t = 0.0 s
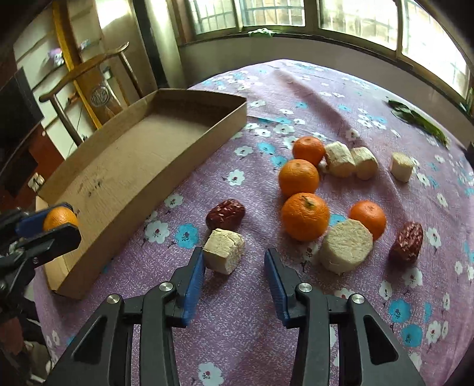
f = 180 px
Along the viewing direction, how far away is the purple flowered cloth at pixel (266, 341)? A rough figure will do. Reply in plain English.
The purple flowered cloth at pixel (266, 341) lies at roughly 4 inches from the camera.
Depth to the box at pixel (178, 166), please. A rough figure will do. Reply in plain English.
The box at pixel (178, 166) appears at a camera distance of 7 inches.
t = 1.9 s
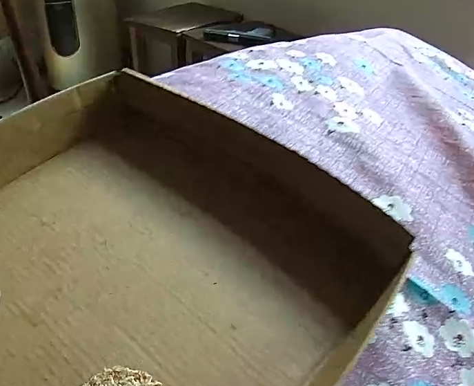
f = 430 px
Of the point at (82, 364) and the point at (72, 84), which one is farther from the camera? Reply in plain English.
As for the point at (72, 84) and the point at (82, 364), the farther away is the point at (72, 84).
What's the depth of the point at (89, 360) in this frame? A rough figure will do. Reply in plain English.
In this image, the depth of the point at (89, 360) is roughly 6 inches.
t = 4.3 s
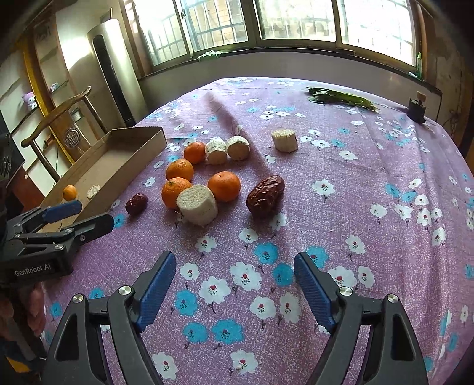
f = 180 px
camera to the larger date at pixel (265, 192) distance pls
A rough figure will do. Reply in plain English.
The larger date at pixel (265, 192) appears at a camera distance of 6 inches.
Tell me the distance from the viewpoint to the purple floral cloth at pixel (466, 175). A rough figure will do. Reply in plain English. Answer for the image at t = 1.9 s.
The depth of the purple floral cloth at pixel (466, 175) is 12 inches.
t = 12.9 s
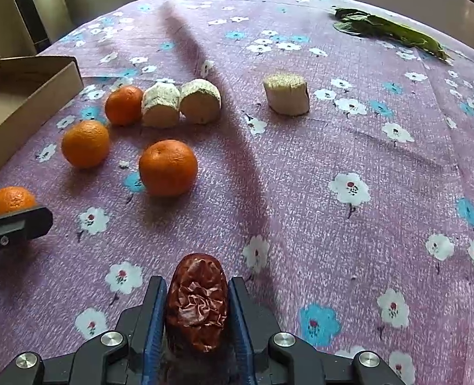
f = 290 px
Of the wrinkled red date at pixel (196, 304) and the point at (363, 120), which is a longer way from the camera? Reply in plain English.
In this photo, of the wrinkled red date at pixel (196, 304) and the point at (363, 120), the more distant one is the point at (363, 120).
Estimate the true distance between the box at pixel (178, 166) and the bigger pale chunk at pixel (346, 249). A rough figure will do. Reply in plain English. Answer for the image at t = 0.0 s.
A straight line from the box at pixel (178, 166) to the bigger pale chunk at pixel (346, 249) would be 6 inches long.
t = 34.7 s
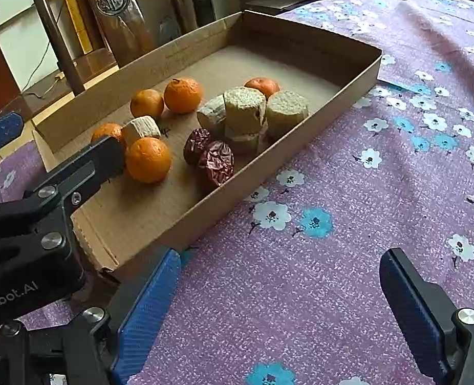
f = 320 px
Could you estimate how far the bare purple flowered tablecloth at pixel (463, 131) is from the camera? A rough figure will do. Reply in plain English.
The bare purple flowered tablecloth at pixel (463, 131) is at a depth of 9 inches.
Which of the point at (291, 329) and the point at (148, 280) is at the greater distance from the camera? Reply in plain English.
Comparing the point at (291, 329) with the point at (148, 280), the object at greater depth is the point at (291, 329).
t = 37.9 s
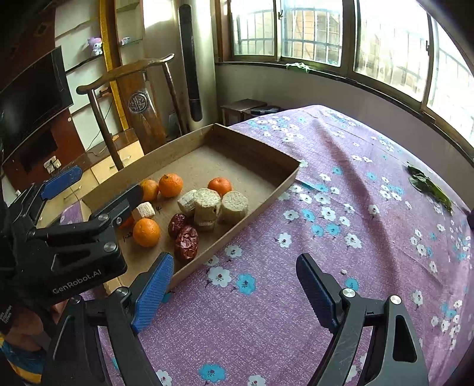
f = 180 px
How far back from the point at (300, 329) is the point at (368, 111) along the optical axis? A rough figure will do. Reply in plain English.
The extra depth of the point at (368, 111) over the point at (300, 329) is 27 inches.
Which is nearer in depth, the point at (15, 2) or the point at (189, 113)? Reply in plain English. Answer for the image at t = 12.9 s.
Looking at the point at (15, 2) and the point at (189, 113), what sits nearer the lens is the point at (189, 113).
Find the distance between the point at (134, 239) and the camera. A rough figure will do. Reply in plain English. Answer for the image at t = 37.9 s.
From the look of it, the point at (134, 239) is 9 inches from the camera.
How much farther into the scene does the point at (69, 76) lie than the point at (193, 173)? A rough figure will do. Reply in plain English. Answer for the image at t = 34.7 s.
The additional distance from the camera to the point at (69, 76), beyond the point at (193, 173), is 17 inches.
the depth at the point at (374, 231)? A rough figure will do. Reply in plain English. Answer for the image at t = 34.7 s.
Measured from the camera, the point at (374, 231) is 7 inches away.
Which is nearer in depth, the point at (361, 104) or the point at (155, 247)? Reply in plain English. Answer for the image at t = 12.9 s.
Depth-wise, of the point at (361, 104) and the point at (155, 247), the nearer is the point at (155, 247).
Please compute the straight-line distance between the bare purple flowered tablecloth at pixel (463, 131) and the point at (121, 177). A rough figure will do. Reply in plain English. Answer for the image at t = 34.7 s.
The direct distance between the bare purple flowered tablecloth at pixel (463, 131) and the point at (121, 177) works out to 12 inches.
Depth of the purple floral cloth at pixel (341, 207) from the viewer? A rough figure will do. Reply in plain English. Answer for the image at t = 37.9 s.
Along the camera's viewing axis, the purple floral cloth at pixel (341, 207) is 10 inches out.
